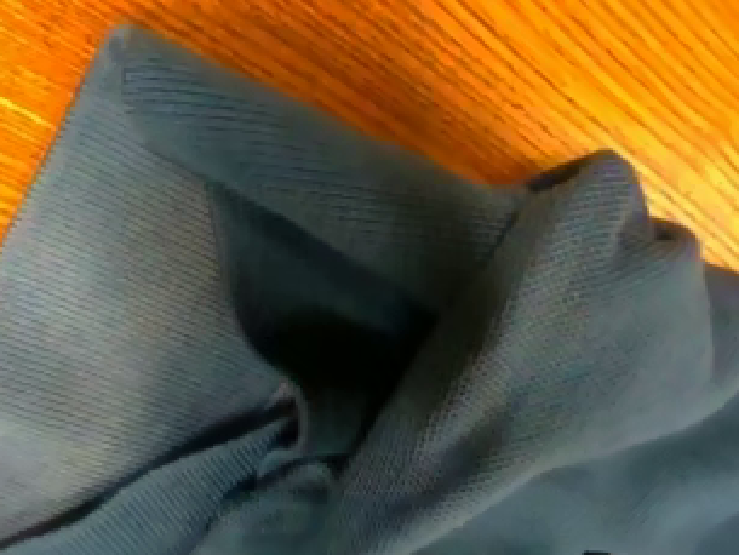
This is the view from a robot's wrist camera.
**How far off is the spot at [112, 195] from whoever took this picture (centimeters)? Just the number.**
13

**How far off is the spot at [447, 391] from whoever took this picture (centimeters)? Just the number.**
16

**How far off is the spot at [199, 229] from whoever took this picture (centimeters)? Just the number.**
14

**How far off is the spot at [83, 471] from whoever took this picture (centimeters)? Just the number.**
15

**How far off is the spot at [73, 151] from whoever took this picture (centimeters)? Just the number.**
13

